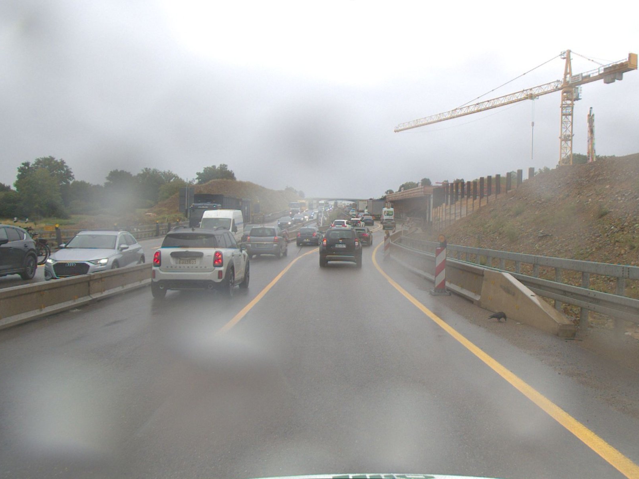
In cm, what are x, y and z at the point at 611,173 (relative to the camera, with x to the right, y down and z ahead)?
(1388, -301, 3001)

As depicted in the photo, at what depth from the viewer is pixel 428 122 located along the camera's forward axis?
53.5 ft

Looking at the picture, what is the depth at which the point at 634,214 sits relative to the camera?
22019mm

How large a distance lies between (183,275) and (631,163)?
23.9 m

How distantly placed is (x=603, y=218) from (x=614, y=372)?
18.4 m

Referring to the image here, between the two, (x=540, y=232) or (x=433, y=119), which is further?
(x=540, y=232)

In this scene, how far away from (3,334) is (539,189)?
1293 inches

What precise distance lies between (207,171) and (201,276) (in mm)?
2172

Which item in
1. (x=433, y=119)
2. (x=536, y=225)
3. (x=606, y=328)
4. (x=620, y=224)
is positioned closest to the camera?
(x=606, y=328)

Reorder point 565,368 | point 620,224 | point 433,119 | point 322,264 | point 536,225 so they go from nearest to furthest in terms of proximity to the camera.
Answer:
point 565,368
point 433,119
point 620,224
point 322,264
point 536,225

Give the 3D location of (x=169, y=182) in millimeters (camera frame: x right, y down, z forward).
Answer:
(-3222, -1168, 14040)

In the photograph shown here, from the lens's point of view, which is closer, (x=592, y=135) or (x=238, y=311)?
(x=238, y=311)

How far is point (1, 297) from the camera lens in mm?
10159

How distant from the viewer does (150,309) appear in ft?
45.6

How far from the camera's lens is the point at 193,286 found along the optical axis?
14.0 m

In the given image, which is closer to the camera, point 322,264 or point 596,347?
point 596,347

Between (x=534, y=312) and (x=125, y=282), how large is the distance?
387 inches

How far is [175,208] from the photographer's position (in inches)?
551

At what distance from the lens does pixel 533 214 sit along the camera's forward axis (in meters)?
32.1

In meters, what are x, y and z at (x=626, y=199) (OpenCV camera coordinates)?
(11.94, -1.49, 24.58)

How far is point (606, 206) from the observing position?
82.3 feet

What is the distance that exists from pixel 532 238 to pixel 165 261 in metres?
18.3

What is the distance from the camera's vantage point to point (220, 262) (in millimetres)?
14073
